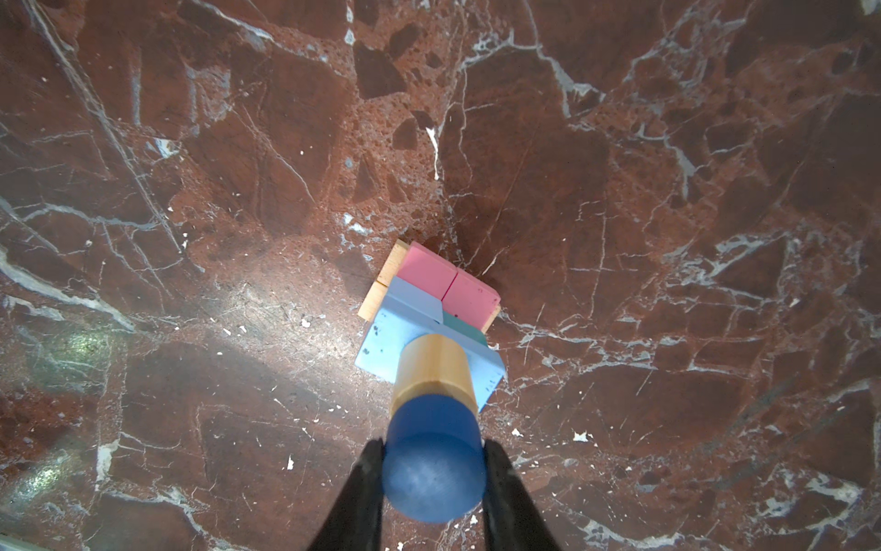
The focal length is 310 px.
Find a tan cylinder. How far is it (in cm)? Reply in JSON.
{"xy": [432, 364], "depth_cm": 11.0}
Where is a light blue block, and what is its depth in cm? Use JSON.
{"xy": [402, 324], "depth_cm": 12.9}
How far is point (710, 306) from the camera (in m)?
0.209
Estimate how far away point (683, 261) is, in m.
0.200
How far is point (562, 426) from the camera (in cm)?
23.4
